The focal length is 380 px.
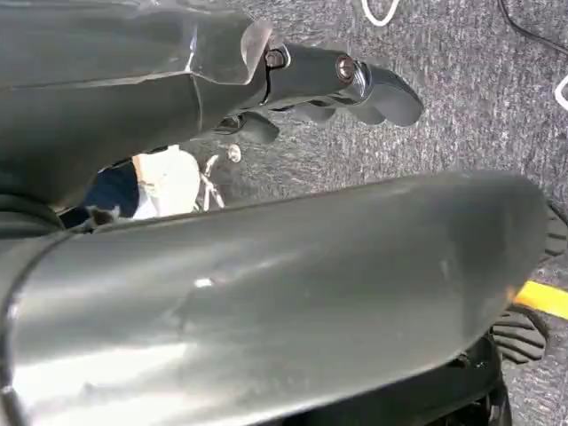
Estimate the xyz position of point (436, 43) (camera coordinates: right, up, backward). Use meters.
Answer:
(0.232, 0.258, -0.557)

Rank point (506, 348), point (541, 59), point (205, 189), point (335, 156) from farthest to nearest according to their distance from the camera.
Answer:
point (205, 189) → point (335, 156) → point (506, 348) → point (541, 59)

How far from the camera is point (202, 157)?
110.8 centimetres

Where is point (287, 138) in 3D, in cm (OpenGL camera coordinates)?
(0.9, 16.5, -84.1)

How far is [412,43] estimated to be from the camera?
583 mm

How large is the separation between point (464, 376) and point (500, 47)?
1.519 feet

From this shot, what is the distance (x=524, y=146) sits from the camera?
50.2cm

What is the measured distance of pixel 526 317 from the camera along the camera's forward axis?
54.6cm

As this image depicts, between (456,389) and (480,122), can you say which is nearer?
(456,389)

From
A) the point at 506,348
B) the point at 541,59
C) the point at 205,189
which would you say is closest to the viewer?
the point at 541,59

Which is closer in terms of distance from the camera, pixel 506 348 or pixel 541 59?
pixel 541 59

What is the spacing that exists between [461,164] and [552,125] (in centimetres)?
13.6

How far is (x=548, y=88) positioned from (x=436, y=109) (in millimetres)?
159

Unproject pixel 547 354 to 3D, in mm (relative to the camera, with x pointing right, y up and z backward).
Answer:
(409, -221, -546)

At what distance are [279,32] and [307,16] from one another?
80mm

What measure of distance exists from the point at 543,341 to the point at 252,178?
27.48 inches

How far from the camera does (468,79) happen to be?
0.536 m

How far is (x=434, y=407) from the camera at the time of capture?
8.26 inches

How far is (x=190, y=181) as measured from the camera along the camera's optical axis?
3.545ft

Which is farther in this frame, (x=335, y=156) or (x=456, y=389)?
(x=335, y=156)

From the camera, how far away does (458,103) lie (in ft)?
1.821

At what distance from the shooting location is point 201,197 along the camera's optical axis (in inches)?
42.00

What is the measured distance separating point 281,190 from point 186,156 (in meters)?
0.365
